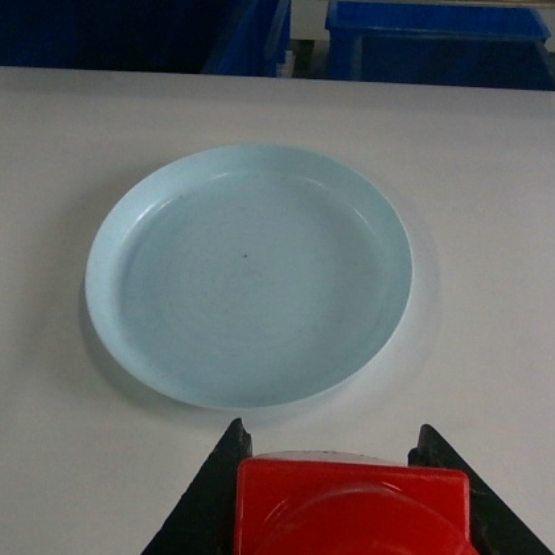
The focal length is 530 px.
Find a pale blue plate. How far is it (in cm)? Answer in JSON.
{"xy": [250, 271], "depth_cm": 31.1}
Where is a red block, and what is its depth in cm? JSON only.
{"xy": [360, 539], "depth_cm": 6.3}
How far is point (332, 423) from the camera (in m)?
0.27
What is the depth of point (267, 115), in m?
0.39
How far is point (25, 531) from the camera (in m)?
0.24
